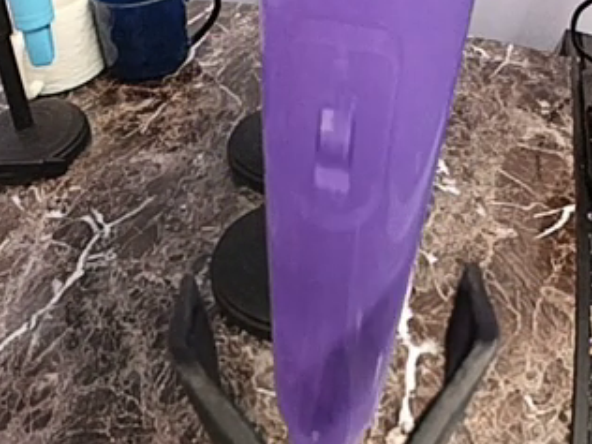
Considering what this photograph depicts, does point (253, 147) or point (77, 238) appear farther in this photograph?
point (253, 147)

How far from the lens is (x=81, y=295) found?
1.335ft

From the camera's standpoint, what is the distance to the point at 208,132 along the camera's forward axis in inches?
21.11

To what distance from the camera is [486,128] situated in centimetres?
54.1

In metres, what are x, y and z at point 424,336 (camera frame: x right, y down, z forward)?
(0.077, 0.068, 0.377)

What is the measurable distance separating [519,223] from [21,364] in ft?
1.165

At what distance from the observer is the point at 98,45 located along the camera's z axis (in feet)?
1.981

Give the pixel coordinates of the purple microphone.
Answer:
(358, 141)

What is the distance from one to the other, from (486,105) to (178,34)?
0.294 metres

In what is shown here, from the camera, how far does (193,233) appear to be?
447 millimetres

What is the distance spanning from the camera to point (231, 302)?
383mm

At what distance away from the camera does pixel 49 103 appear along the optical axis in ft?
1.812

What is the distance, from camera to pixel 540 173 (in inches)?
19.60

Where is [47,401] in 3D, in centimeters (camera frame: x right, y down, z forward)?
(-14.6, 10.1, 34.7)

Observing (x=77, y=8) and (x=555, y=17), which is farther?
(x=555, y=17)

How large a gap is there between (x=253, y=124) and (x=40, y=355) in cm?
24.9

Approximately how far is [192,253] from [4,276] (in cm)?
13.6

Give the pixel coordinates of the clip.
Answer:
(353, 216)

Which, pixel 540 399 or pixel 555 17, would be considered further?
pixel 555 17
